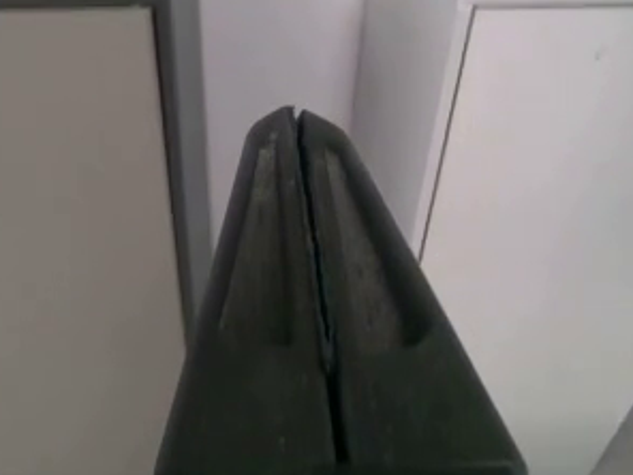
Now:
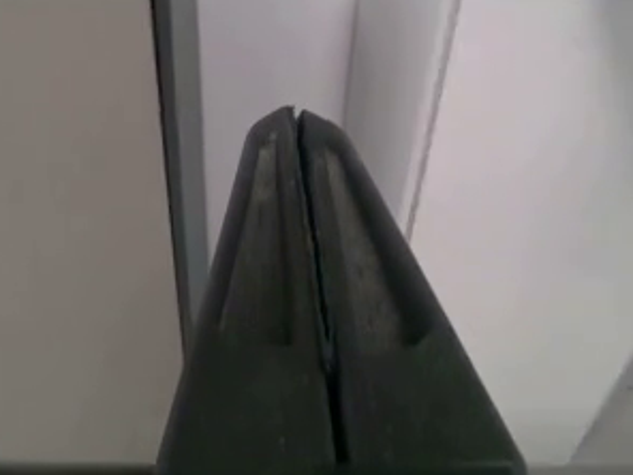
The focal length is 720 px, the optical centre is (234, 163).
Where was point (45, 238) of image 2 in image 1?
[46, 262]
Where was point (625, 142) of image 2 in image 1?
out of view
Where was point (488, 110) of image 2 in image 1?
[505, 128]
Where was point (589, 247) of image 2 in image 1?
[609, 266]
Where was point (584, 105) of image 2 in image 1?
[605, 123]
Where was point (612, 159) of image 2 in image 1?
out of view
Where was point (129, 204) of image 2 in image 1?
[132, 227]
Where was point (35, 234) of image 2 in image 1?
[35, 258]
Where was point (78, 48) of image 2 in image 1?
[76, 69]
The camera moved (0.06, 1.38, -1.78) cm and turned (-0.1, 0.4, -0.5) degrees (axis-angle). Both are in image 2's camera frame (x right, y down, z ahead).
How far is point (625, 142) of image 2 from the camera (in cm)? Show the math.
Same point in image 1: out of view, so can't triangulate
Estimated depth ≈ 47.5 cm
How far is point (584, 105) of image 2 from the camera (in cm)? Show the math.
Same point in image 1: (605, 123)
Lens distortion: small
Corrected for the turn = (605, 123) rotated by (0.1, -0.4, 0.5) degrees = (599, 125)
Shift in y = 125 − 105 = 20 px
Pixels from centre = 125 − 163 = -38 px
Depth = (focal length × move down − pixels from centre × move ahead) / shift = (720 × 1.38 − (-38) × (-1.78)) / 20 = (993.6 − 67.64) / 20 = 925.96 / 20 = 46.3 cm
